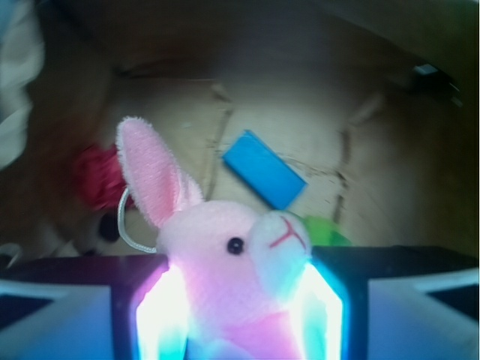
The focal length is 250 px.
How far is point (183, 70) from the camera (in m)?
0.210
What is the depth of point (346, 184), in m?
0.192
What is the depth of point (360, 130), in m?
0.195
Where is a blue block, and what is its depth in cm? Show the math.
Pixel: (249, 157)
Edge pixels: (234, 144), (294, 199)
Size in the image = sqrt((294 - 234)^2 + (199 - 144)^2) = 81 px
Physical size: about 6.1 cm
Distance = focal length * physical size / size in the image = 250 * 6.1 / 81 = 18.8 cm
